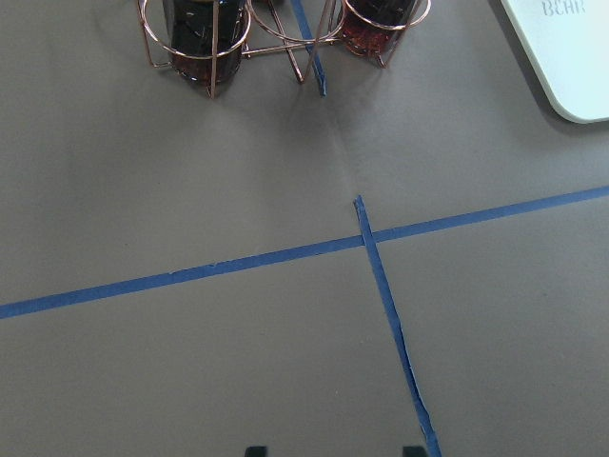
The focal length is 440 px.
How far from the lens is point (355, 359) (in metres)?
0.351

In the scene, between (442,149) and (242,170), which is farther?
(442,149)

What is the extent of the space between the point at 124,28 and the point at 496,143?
37.8cm

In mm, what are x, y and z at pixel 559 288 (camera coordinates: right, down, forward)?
(231, 52, 401)

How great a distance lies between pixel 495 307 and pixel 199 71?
13.00 inches

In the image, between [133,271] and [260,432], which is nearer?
[260,432]

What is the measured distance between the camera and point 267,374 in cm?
33.8

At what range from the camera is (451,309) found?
377 mm

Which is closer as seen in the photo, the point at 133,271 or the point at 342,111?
the point at 133,271

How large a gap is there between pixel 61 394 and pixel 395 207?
0.994ft

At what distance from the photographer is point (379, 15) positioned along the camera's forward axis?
404mm

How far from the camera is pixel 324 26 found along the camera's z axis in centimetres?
45.5

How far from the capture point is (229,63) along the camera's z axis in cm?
39.0

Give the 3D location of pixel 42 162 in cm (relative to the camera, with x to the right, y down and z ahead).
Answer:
(-21.5, -5.6, 36.2)

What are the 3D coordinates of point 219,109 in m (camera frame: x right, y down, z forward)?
(-0.078, -0.112, 0.405)

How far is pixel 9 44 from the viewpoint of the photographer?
0.392 m

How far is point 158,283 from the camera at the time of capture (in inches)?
13.70

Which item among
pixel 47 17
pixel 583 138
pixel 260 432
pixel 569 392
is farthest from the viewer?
pixel 583 138

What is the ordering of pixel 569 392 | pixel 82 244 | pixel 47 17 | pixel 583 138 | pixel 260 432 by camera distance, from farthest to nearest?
pixel 583 138, pixel 47 17, pixel 569 392, pixel 82 244, pixel 260 432

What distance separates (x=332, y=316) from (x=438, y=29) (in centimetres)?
33.8

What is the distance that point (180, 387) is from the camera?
1.070ft

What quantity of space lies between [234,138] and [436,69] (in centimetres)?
22.8

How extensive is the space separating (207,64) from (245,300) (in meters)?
0.204
